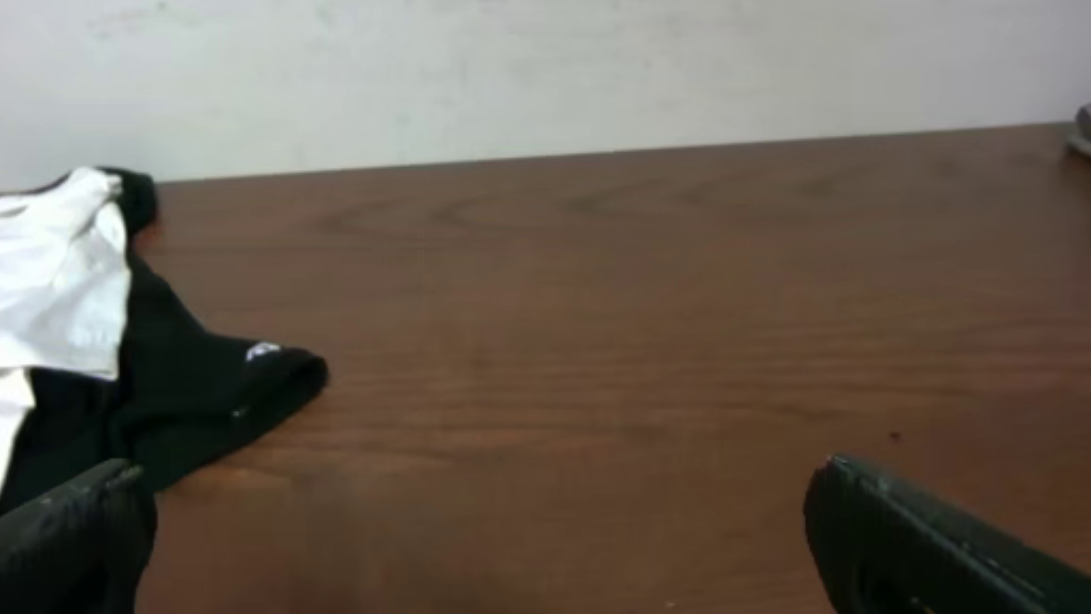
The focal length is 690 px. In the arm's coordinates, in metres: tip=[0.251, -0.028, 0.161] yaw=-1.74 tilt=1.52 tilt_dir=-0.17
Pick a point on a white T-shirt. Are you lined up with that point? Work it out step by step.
White T-shirt: at (1, 301)
Spot straight below the gripper: below the image
Gap right in the image ≈ -0.261 m
Gap up in the image ≈ 0.247 m
Image right, in the arm's axes = (cos(yaw), sin(yaw)) = (cos(-1.74), sin(-1.74)) = (-0.168, -0.986)
Image up, in the arm's axes = (-sin(yaw), cos(yaw)) = (0.986, -0.168)
Move = gap right * image right + gap up * image up = -0.261 * (-0.168, -0.986) + 0.247 * (0.986, -0.168) = (0.287, 0.216) m
New position = tip + move = (0.251, -0.028) + (0.287, 0.216) = (0.538, 0.188) m
Length of the move = sqrt(0.287^2 + 0.216^2) = 0.359 m
Lined up (within 0.02 m)? 0.359 >= 0.02, so no
